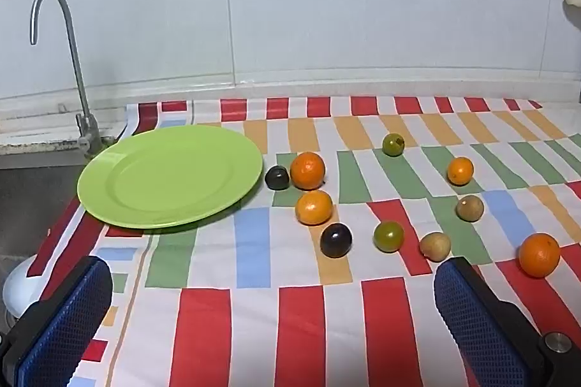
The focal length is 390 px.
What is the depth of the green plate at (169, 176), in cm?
45.2
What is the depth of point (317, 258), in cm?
33.4
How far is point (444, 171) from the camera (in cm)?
44.7
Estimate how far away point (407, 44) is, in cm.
60.5
